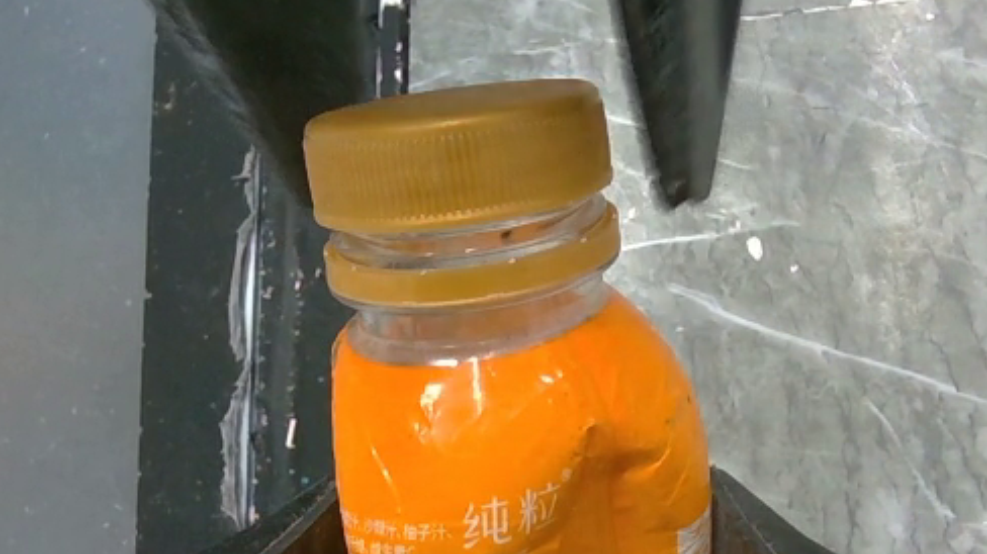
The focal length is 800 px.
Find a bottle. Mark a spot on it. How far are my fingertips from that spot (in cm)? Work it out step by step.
Where the fingertips would meet: pixel (532, 489), depth ≈ 14.9 cm
Bottle: pixel (520, 449), depth ≈ 9.7 cm
Ahead = object depth - fingertip depth = 9.7 - 14.9 = -5.2 cm
Right of the fingertips ≈ 0.0 cm
Down from the fingertips ≈ -1.1 cm
Straight-line distance = √(ahead² + right² + down²) = √((-5.2)² + 0.0² + (-1.1)²) = 5.3 cm
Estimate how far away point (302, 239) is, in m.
0.32
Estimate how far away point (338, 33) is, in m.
0.12
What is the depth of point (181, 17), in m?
0.10
